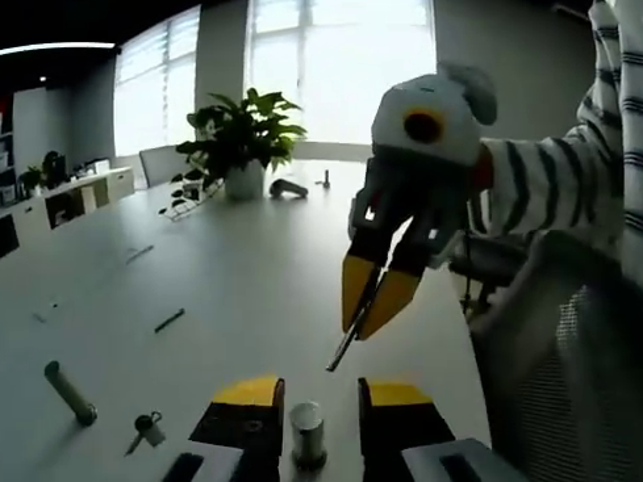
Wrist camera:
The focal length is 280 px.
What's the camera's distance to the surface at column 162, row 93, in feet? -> Around 9.0 ft.
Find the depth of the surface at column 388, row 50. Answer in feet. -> Around 6.5 ft.
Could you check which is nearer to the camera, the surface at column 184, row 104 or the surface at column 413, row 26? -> The surface at column 413, row 26.
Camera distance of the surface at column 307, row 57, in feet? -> Around 7.2 ft.
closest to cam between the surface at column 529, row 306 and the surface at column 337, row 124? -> The surface at column 529, row 306.
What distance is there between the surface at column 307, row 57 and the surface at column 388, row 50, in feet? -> Around 2.4 ft.
